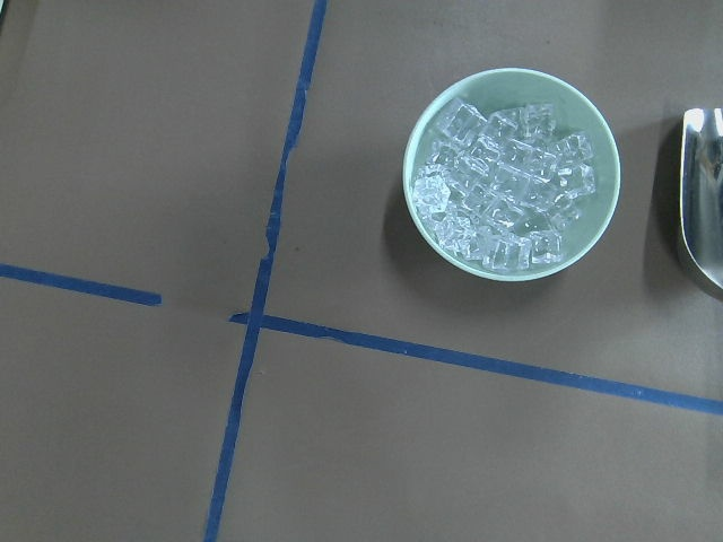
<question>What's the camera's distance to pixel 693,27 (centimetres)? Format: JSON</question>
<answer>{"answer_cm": 38.6}</answer>
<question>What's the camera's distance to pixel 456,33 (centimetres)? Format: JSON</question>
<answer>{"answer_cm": 39.2}</answer>
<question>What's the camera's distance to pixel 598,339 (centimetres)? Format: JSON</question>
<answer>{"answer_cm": 37.8}</answer>
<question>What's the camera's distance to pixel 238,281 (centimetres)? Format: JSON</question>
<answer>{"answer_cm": 38.8}</answer>
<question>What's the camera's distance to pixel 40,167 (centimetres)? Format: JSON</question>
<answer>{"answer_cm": 39.8}</answer>
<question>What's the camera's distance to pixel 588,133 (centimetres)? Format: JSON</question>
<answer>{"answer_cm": 34.1}</answer>
